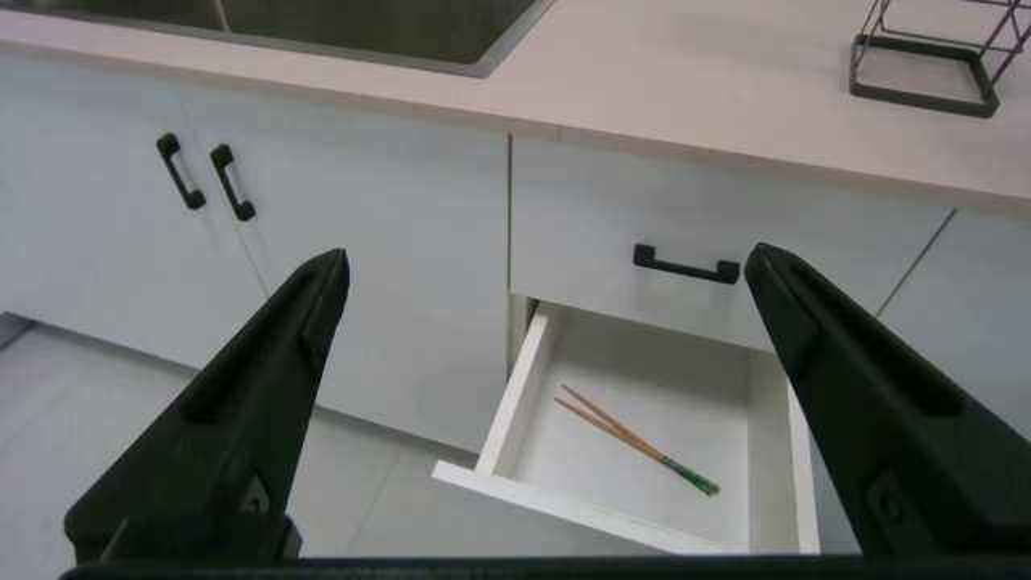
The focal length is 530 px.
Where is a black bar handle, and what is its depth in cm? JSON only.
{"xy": [169, 147], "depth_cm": 63.0}
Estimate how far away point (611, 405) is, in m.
0.74
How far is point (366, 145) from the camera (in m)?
0.55
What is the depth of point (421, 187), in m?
0.57
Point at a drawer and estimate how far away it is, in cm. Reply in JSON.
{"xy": [696, 392], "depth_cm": 75.1}
